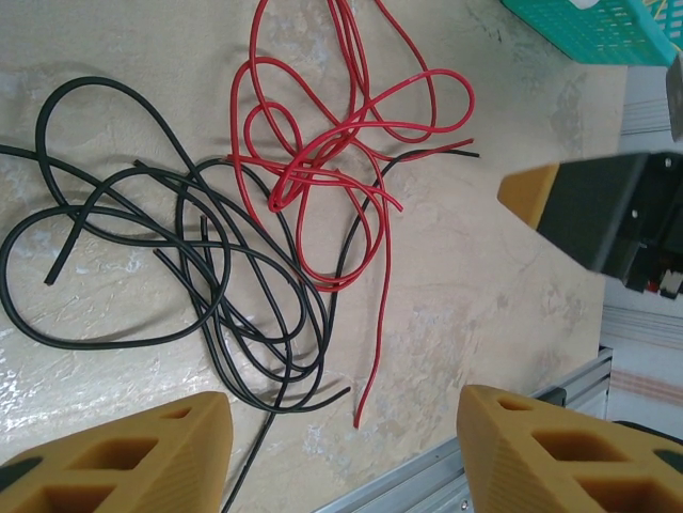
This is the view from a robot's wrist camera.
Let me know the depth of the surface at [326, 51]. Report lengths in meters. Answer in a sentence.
Along the camera's viewing axis, the surface at [326, 51] is 0.255m out.
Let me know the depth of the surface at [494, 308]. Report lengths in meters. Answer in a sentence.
The surface at [494, 308] appears at a camera distance of 0.421m.
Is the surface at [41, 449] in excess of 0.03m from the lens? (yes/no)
yes
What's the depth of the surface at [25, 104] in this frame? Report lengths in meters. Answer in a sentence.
The z-distance from the camera to the surface at [25, 104] is 0.163m.
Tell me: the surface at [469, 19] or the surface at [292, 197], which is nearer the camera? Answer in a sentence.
The nearer to the camera, of the surface at [469, 19] and the surface at [292, 197], is the surface at [292, 197].
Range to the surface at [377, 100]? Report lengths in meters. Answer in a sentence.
By my estimate, the surface at [377, 100] is 0.267m from the camera.
